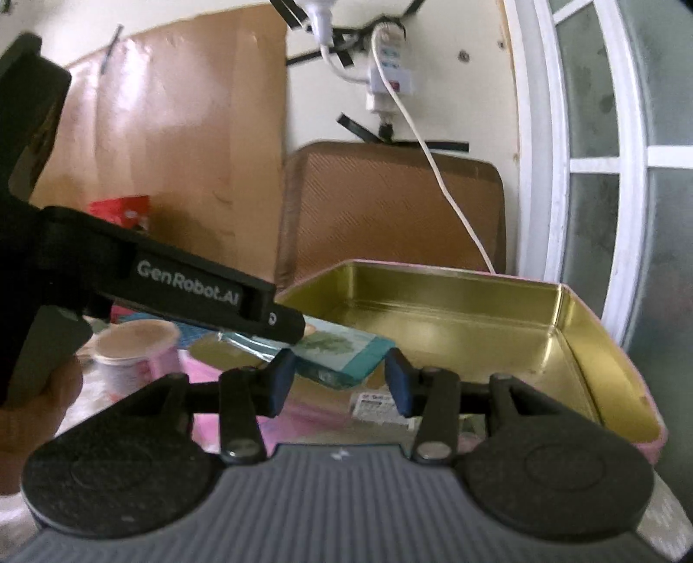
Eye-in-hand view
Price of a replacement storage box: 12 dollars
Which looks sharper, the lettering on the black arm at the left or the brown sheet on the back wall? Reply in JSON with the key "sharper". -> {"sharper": "lettering on the black arm"}
Looking at this photo, is the tin located at (563, 329) or the surface at (148, 212) farther from where the picture was taken? -> The surface at (148, 212), it's more distant.
Are the camera and the surface at (572, 263) less than 25 centimeters apart? Reply YES or NO. -> NO.
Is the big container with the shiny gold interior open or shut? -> The gold-lined container is open.
Based on this photo, what's the distance between the surface at (252, 426) and the tin located at (563, 329)? -> roughly 39.0 centimeters
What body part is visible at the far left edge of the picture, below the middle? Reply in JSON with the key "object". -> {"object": "hand"}
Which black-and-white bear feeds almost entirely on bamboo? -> The giant panda feeds almost entirely on bamboo.
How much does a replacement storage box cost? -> A replacement storage box costs 12 dollars.
